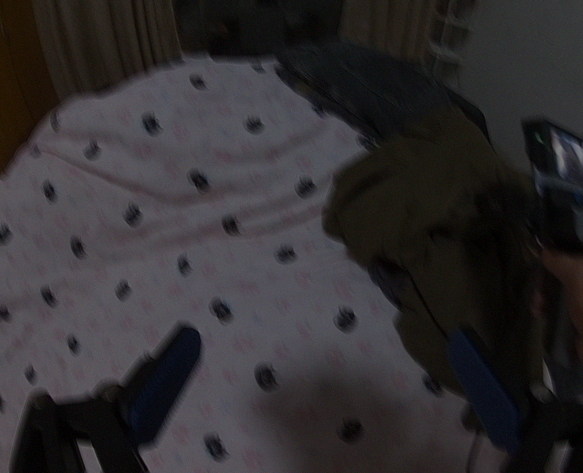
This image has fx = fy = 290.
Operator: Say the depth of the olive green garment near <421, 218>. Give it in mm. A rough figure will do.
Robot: 339 millimetres from the camera.
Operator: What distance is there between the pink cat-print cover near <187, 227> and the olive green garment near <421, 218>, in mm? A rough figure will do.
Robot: My estimate is 360 millimetres.
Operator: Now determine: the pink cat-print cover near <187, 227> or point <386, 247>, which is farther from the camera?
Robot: Farther: the pink cat-print cover near <187, 227>
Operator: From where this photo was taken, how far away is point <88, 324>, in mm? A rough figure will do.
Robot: The depth is 402 millimetres.
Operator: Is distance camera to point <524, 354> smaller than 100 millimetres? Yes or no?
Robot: No.
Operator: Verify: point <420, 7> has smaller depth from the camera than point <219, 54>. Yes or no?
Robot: Yes.
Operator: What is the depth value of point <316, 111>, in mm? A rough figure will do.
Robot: About 506 millimetres.
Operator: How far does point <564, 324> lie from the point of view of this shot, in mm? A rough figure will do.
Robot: Looks like 168 millimetres.
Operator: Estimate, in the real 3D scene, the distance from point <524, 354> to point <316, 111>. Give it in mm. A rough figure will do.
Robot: Around 527 millimetres.
